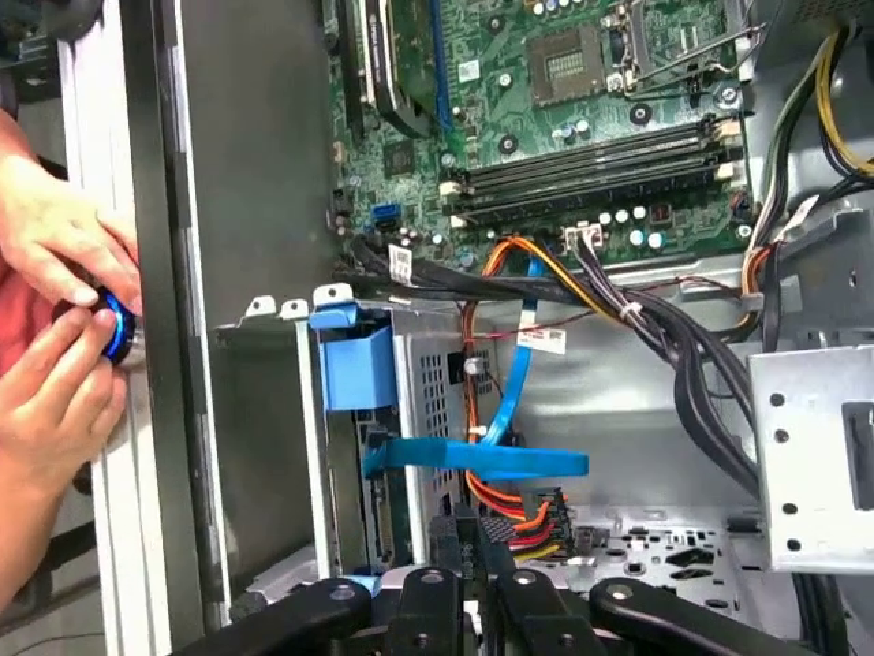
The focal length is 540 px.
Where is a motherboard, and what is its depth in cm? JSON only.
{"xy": [556, 122], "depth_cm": 31.4}
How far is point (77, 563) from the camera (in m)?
1.238
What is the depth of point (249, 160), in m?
0.274
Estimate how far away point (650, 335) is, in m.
0.240
